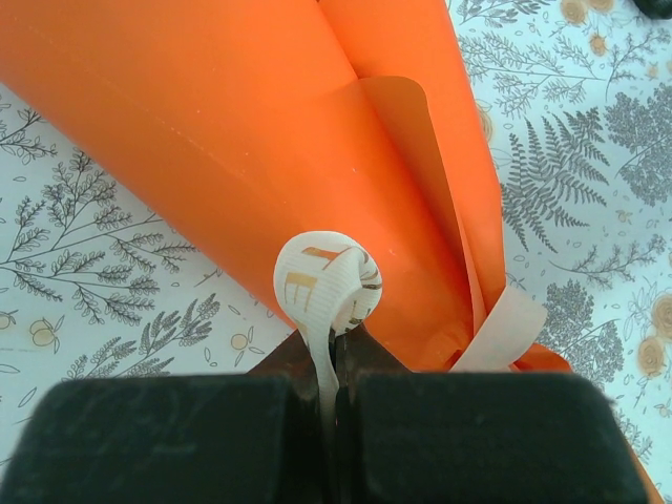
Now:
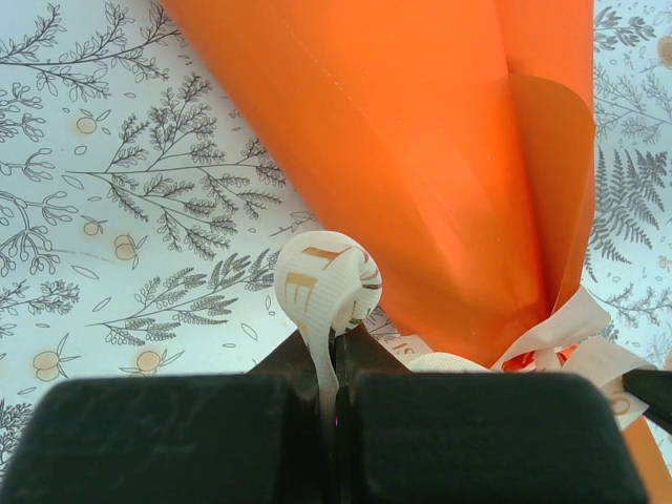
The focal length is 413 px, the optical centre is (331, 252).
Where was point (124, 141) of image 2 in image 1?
[22, 225]
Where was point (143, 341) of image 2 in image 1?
hidden
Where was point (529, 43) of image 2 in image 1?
[389, 36]
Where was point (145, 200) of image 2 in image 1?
[55, 279]
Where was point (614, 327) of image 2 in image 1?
[587, 293]
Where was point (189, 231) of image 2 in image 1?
[108, 300]
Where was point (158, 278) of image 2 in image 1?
[84, 356]
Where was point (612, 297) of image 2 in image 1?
[578, 264]
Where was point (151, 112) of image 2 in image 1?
[45, 191]
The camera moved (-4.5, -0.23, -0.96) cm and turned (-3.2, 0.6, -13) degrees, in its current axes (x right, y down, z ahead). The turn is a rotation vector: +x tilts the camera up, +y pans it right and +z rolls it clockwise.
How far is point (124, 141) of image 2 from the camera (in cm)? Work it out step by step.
In image 1: (22, 225)
Lens distortion: small
With the camera's turn undone = (22, 225) rotated by (3.2, -0.6, 13) degrees = (29, 131)
Shift in x = 29 - 124 = -95 px
Pixels from centre = 29 - 331 = -302 px
Depth = (focal length * move right - pixels from centre * move ahead) / shift = (413 * (-4.5) - (-302) * (-0.96)) / (-95) = (-1858.5 - 289.92) / (-95) = -2148.42 / (-95) = 22.6 cm
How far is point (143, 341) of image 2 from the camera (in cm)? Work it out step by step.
In image 1: hidden, so can't triangulate
Estimated depth ≈ 22.1 cm
